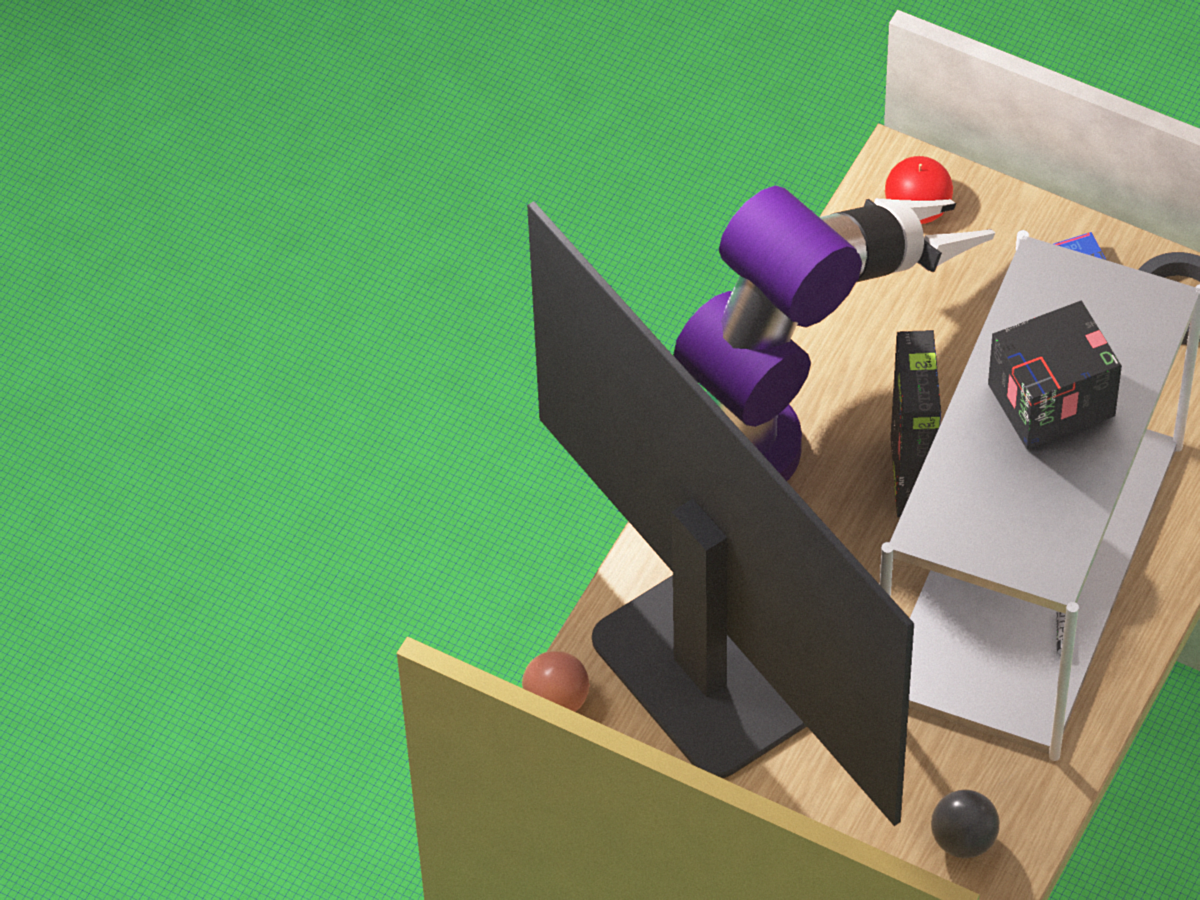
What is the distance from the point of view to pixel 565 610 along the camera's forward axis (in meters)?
5.616

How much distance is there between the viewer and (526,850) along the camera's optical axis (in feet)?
14.282

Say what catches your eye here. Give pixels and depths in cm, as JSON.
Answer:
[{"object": "box", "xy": [913, 409], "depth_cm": 449.4}]

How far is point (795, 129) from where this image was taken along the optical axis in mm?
6028

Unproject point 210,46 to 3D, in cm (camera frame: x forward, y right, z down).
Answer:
(612.7, -52.4, -54.3)

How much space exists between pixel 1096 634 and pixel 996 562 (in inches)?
11.73

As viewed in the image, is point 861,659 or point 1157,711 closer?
point 861,659

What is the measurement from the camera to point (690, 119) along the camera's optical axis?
6041 millimetres

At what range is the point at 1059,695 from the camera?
14.385 feet

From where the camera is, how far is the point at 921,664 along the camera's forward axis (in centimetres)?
453.4

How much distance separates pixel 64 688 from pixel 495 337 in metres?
0.735

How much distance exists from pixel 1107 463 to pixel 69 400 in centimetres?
186.7

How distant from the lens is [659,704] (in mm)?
4521

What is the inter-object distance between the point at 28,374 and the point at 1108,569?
177.1 centimetres

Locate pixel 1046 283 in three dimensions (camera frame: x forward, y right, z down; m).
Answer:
(4.469, 0.438, -0.163)

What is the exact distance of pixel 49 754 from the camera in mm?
5517

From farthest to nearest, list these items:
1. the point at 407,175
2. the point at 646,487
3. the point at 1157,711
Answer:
the point at 407,175
the point at 1157,711
the point at 646,487
